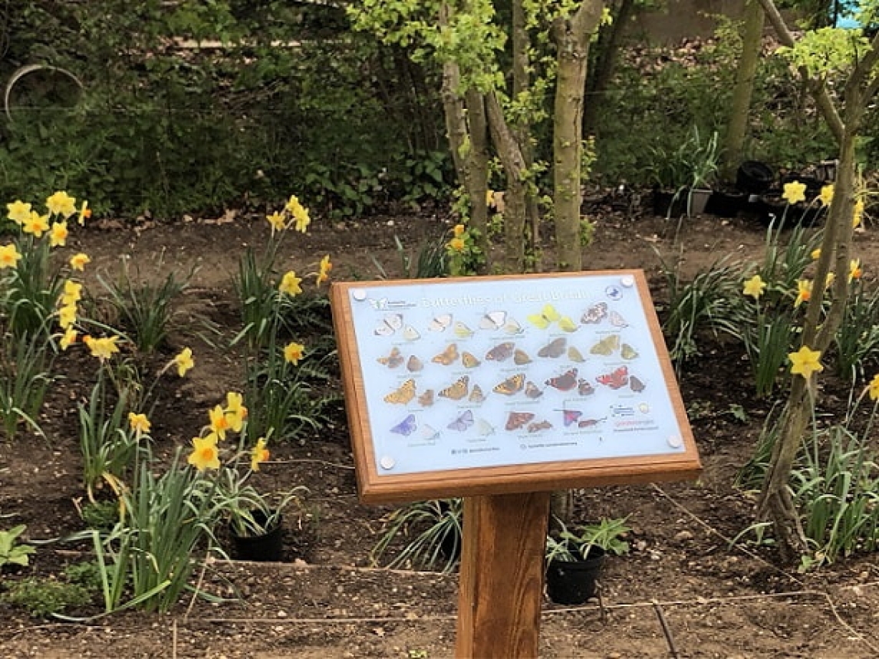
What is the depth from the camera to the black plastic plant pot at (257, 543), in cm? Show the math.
Opposite edges: (231, 536), (283, 536)
Physical size across the view ≈ 15.2 cm
Size in pixels = 283 − 231 = 52 px
Focal length ≈ 1170 px
Depth = focal length × physical size ÷ size in pixels = 1170 × 15.2 ÷ 52 = 342.0 cm
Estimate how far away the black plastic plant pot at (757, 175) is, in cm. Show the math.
Opposite edges: (736, 177), (773, 177)
Physical size across the view ≈ 21.2 cm
Size in pixels = 773 − 736 = 37 px
Depth = focal length × physical size ÷ size in pixels = 1170 × 21.2 ÷ 37 = 670.4 cm
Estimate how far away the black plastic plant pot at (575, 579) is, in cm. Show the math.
Opposite edges: (546, 572), (601, 572)
Physical size across the view ≈ 15.1 cm
Size in pixels = 601 − 546 = 55 px
Depth = focal length × physical size ÷ size in pixels = 1170 × 15.1 ÷ 55 = 321.2 cm
